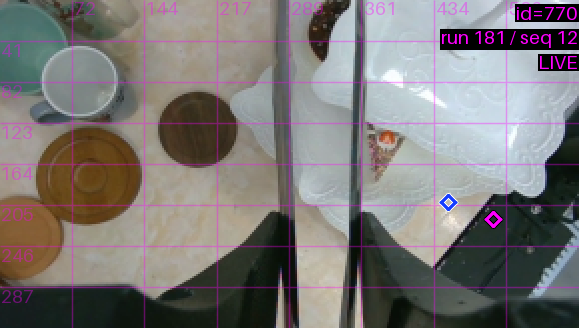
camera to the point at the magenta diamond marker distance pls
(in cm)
46.4 centimetres.
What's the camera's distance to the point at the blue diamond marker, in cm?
46.8 centimetres.
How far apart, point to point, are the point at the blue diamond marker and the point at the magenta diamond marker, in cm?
6.4 centimetres.
